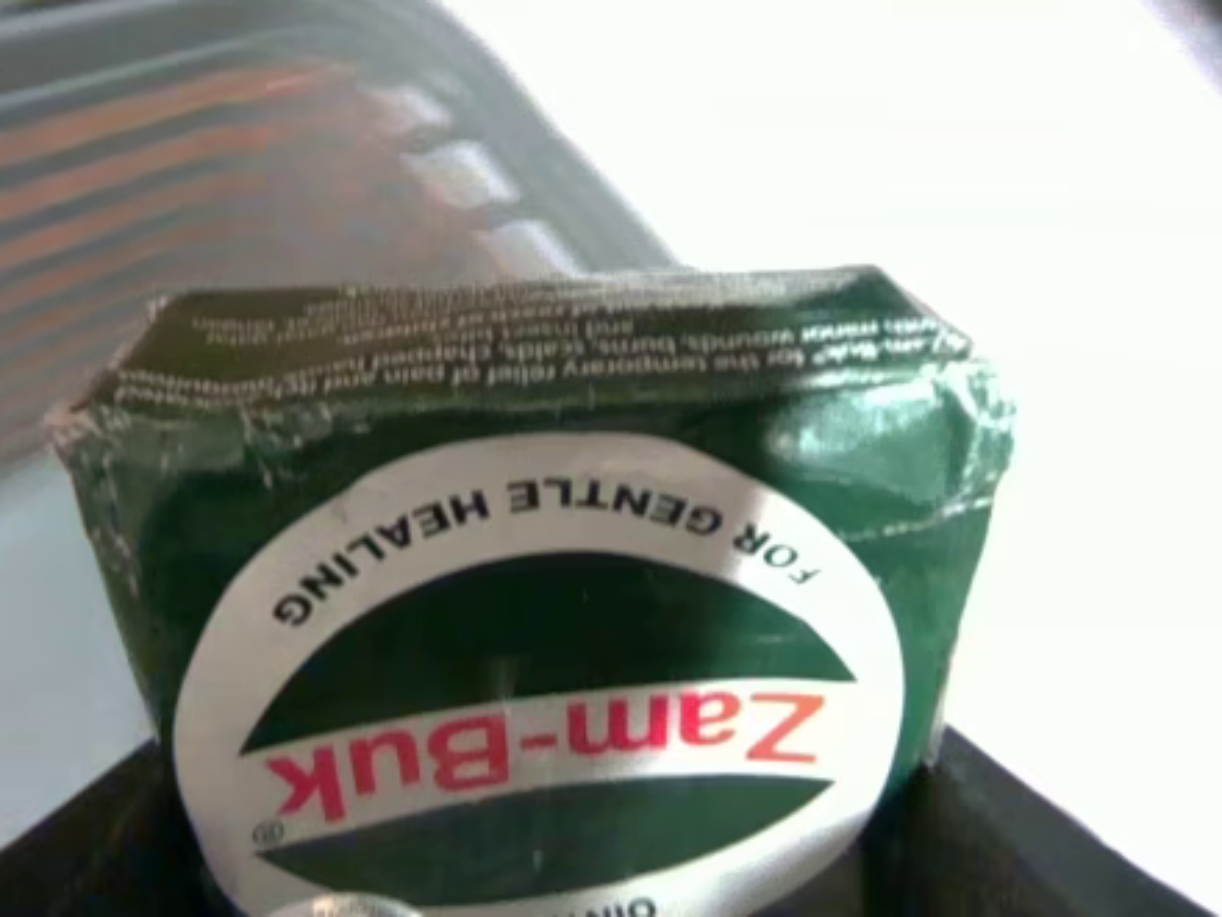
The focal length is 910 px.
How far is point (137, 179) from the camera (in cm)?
28.2
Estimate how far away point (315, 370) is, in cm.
6.5
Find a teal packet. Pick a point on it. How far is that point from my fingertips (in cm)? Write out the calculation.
Where the fingertips would meet: pixel (530, 738), depth ≈ 9.5 cm
Teal packet: pixel (537, 532), depth ≈ 6.3 cm
Ahead = object depth - fingertip depth = 6.3 - 9.5 = -3.2 cm
Right of the fingertips ≈ 0.1 cm
Down from the fingertips ≈ -2.6 cm
Distance = √(ahead² + right² + down²) = √((-3.2)² + 0.1² + (-2.6)²) = 4.1 cm
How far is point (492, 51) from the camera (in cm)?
29.4
